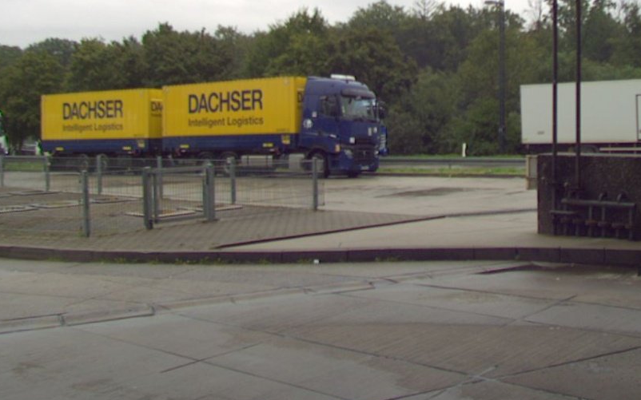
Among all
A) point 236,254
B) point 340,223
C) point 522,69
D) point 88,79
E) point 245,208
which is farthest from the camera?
point 88,79

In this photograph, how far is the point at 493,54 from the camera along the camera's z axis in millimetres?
48072

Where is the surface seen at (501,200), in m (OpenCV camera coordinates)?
(4.41, 0.01, 19.22)

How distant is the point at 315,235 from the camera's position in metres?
11.1

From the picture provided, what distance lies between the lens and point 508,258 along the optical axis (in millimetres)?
9405

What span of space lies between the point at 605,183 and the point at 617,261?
4.17 ft

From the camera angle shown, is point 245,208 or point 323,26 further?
point 323,26

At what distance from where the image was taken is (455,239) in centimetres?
1044

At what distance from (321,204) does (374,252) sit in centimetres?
508

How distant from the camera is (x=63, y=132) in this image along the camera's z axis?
1593 inches

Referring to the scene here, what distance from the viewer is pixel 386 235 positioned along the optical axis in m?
11.1

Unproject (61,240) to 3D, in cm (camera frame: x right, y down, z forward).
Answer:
(-356, 53, 1145)

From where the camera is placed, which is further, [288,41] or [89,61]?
[89,61]

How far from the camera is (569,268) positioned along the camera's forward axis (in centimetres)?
910

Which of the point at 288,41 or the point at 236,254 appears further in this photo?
the point at 288,41

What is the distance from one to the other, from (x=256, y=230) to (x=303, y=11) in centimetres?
4747

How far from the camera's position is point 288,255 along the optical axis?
9.71 meters

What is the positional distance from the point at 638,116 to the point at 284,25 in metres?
28.5

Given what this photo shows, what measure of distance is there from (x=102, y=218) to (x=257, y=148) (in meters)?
19.0

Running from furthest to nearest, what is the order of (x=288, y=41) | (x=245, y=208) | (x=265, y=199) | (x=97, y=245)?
(x=288, y=41)
(x=245, y=208)
(x=265, y=199)
(x=97, y=245)

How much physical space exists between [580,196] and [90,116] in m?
32.6

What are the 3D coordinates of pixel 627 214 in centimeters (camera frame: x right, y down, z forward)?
(386, 19, 985)

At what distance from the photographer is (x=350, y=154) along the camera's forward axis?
30569 millimetres
